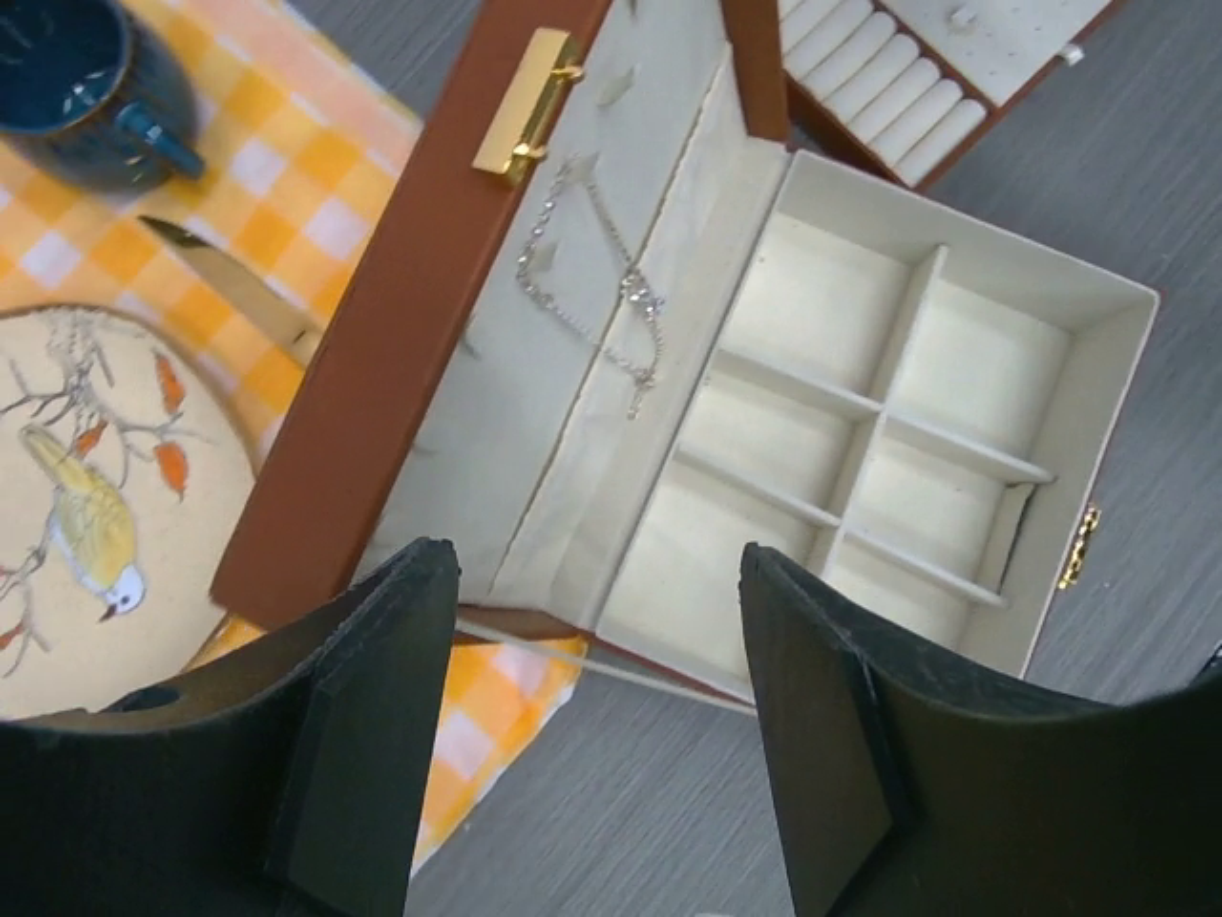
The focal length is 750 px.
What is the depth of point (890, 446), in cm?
36.1
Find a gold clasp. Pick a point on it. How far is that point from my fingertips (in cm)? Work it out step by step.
Where the fingertips would meet: pixel (595, 554), depth ≈ 14.9 cm
Gold clasp: pixel (516, 142), depth ≈ 14.8 cm
Forward = object depth − fingertip depth = 14.8 − 14.9 = -0.1 cm
Right of the fingertips ≈ -1.6 cm
Down from the fingertips ≈ -8.2 cm
Distance = √(forward² + right² + down²) = √((-0.1)² + (-1.6)² + (-8.2)²) = 8.4 cm
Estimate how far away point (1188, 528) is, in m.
0.361
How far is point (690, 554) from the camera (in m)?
0.356
